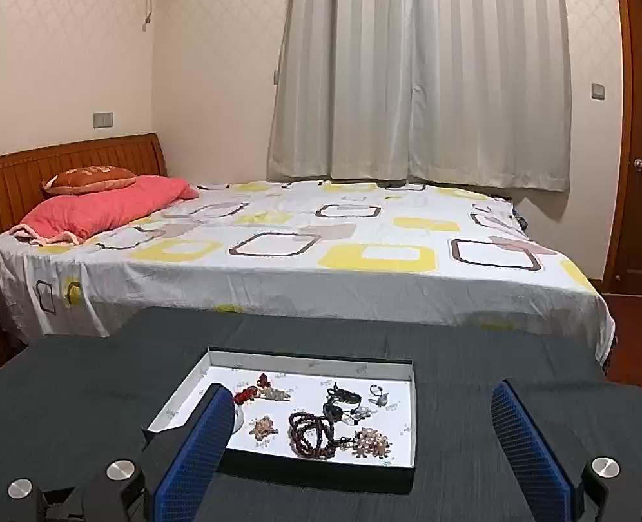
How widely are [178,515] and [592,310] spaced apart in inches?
33.48

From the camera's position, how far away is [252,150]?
2.30 m

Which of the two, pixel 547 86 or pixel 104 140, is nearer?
pixel 547 86

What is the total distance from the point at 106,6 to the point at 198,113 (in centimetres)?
97.0

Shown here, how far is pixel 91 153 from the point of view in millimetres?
1848

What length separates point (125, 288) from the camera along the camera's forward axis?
0.96 metres

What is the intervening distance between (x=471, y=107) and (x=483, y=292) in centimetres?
146.8

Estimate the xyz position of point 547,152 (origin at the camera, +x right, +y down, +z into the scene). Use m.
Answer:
(1.193, -0.605, 1.813)

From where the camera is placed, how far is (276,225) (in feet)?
4.19

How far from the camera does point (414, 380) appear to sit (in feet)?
1.69

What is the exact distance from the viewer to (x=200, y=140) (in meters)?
2.37

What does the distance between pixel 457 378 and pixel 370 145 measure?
1.70 meters

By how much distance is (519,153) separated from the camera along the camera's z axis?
6.067 feet

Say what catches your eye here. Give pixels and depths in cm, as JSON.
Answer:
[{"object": "shallow white tray", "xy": [401, 370], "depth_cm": 55.1}, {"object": "dark beads", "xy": [311, 435], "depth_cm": 45.8}]

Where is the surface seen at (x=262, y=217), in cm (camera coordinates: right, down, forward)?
(-20.9, -15.6, 140.1)

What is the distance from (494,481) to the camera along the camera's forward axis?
35.5 cm

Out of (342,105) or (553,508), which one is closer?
(553,508)

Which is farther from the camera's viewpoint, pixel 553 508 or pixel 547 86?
pixel 547 86
